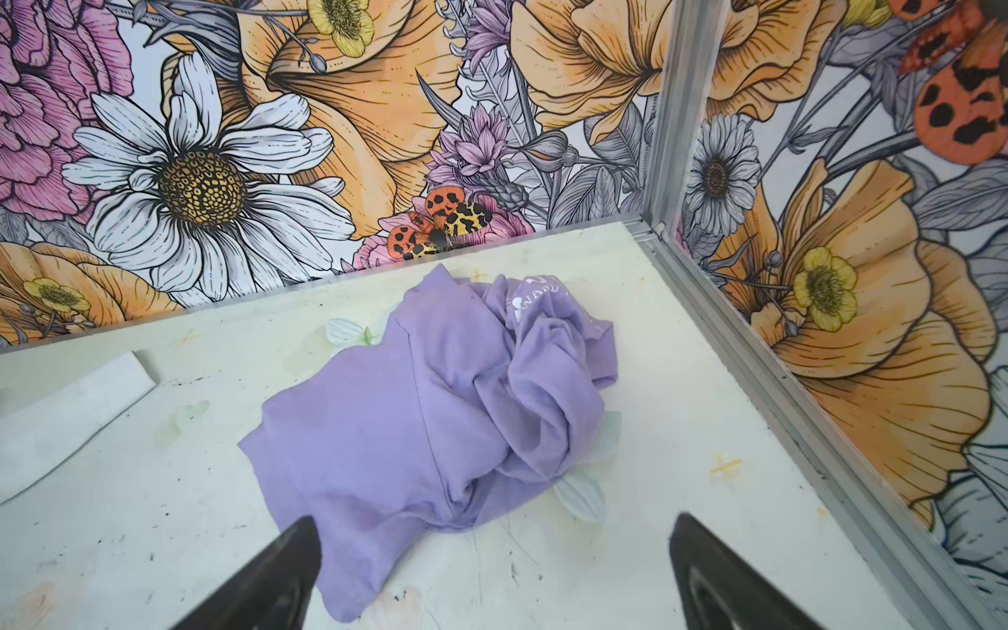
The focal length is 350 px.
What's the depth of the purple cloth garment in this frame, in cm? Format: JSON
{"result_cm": 27.1}
